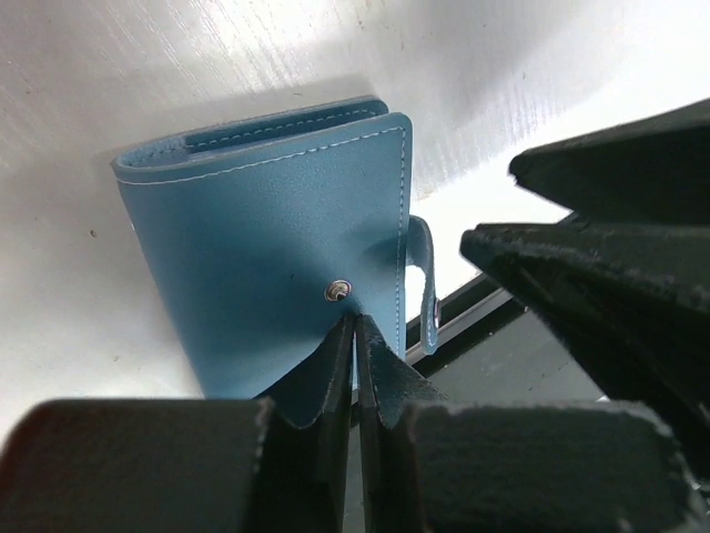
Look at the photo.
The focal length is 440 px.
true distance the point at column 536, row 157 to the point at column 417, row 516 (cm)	13.3
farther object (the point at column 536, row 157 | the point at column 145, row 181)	point at column 536, row 157
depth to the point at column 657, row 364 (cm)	10.1
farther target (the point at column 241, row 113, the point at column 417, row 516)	point at column 241, row 113
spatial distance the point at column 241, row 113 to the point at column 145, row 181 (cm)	3.2
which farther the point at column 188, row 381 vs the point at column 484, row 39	point at column 188, row 381
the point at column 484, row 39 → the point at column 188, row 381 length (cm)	15.3
